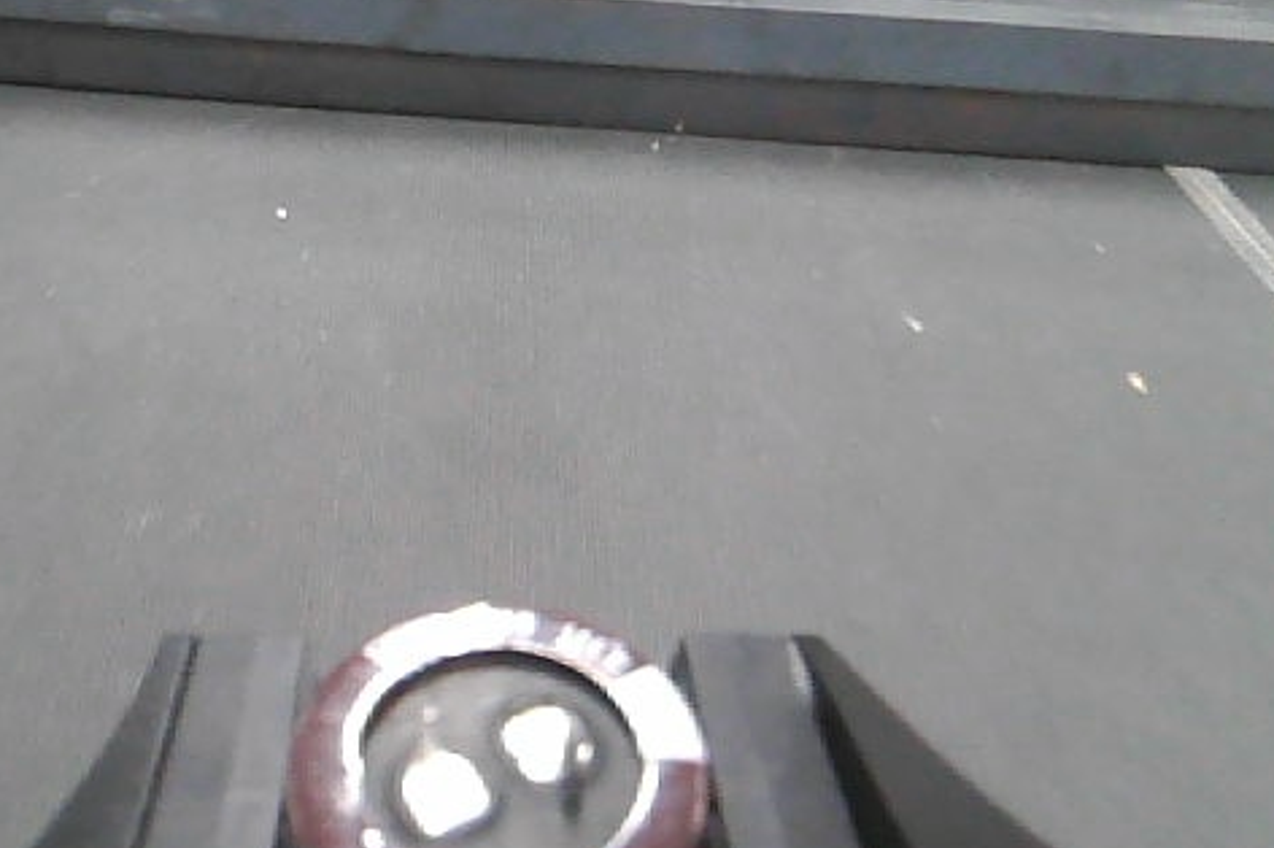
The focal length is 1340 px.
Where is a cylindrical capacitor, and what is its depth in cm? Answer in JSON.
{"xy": [500, 776], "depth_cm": 9.2}
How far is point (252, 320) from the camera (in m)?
0.579
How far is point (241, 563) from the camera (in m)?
0.464
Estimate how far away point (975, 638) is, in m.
0.459
